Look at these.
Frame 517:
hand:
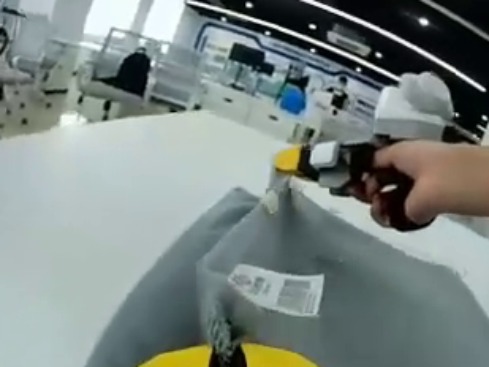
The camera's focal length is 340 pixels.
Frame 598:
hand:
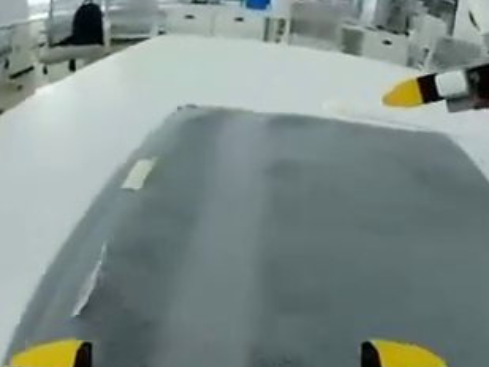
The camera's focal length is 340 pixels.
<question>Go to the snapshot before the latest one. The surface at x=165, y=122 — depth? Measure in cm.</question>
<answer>approx. 69.1 cm</answer>
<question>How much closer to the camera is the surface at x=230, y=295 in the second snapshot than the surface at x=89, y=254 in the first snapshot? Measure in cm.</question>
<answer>3.2 cm</answer>
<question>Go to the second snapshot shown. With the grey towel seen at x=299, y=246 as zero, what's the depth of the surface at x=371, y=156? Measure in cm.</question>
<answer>approx. 12.3 cm</answer>
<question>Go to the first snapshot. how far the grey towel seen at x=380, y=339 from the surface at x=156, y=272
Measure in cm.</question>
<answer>approx. 17.9 cm</answer>
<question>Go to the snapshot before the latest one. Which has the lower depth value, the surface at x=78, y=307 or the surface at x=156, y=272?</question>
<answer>the surface at x=78, y=307</answer>
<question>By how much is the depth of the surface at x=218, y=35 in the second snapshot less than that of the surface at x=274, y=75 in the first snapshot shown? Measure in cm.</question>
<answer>324.5 cm</answer>
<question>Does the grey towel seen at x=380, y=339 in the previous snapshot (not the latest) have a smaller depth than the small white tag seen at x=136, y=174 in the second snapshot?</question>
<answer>yes</answer>
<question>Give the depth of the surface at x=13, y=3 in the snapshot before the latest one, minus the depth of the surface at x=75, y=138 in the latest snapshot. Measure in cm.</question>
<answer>288.4 cm</answer>
